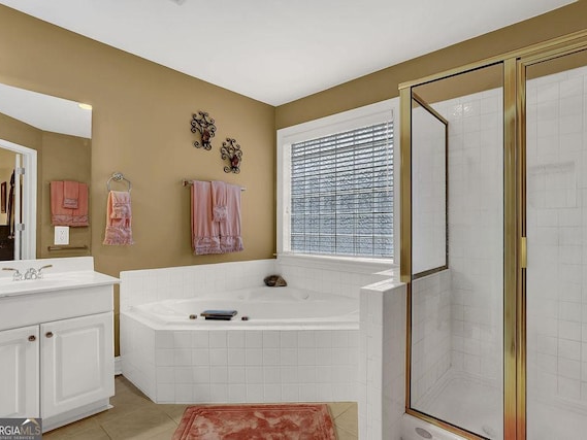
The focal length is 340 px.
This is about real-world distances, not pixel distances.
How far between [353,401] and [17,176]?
105 inches

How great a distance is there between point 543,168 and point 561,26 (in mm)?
1116

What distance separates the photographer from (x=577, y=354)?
5.97ft

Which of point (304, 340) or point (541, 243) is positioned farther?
point (304, 340)

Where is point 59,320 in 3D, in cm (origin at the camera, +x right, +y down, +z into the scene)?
(-135, 59, 203)

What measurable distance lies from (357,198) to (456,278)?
1297 mm

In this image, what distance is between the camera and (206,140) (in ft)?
10.7

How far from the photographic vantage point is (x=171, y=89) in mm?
3052

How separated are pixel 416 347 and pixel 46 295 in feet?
7.01

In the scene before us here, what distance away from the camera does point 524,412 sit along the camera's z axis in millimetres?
1604

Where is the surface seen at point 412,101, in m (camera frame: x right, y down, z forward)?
(0.70, -0.69, 1.97)

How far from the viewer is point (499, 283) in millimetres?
1821

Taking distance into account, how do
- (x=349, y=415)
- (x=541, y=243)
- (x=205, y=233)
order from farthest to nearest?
(x=205, y=233)
(x=349, y=415)
(x=541, y=243)

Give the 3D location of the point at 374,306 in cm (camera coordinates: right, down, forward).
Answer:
(43, 45, 177)

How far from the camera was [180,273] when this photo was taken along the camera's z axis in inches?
121

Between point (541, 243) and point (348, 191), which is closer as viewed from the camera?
point (541, 243)

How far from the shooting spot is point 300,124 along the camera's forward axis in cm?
365

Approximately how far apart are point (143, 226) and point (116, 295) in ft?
1.91

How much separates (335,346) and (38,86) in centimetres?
267

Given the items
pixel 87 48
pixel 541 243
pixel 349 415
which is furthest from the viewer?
pixel 87 48

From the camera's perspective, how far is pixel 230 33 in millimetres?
2476

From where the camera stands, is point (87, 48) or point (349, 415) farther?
point (87, 48)

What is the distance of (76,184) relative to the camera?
254cm
